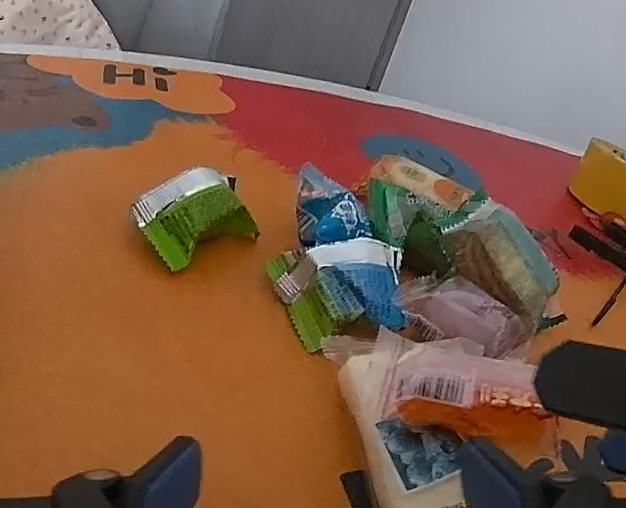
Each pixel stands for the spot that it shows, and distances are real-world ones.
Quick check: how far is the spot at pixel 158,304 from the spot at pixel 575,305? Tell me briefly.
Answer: Roughly 240 mm.
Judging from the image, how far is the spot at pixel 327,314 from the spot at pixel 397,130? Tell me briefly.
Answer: roughly 274 mm
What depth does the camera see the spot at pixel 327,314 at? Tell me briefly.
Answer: Depth: 240 mm.
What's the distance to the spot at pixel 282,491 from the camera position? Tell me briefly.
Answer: It's roughly 181 mm from the lens.
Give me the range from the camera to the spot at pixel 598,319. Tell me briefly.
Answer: It's about 320 mm away.
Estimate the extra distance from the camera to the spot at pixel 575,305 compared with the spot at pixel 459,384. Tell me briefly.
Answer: 159 mm.
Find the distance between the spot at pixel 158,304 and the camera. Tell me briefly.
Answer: The depth is 236 mm.
